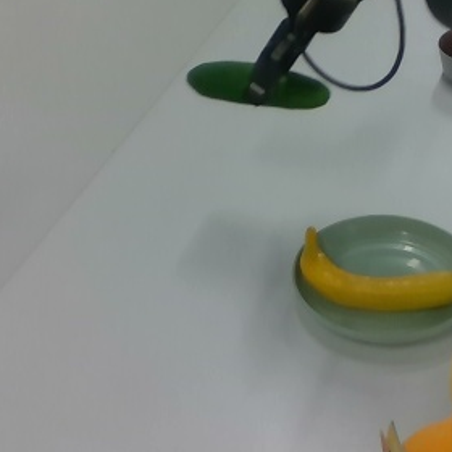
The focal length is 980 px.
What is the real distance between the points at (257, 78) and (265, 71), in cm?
2.3
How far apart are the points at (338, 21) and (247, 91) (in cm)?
13.3
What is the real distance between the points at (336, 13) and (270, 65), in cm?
8.2
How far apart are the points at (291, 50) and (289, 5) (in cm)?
4.9
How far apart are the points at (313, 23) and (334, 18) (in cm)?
2.1
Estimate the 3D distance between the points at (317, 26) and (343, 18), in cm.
2.7
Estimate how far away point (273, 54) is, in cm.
96.1
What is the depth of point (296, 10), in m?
0.955
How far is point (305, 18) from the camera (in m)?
0.955
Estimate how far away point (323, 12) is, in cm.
94.6
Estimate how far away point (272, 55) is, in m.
0.961
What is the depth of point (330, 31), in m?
0.969
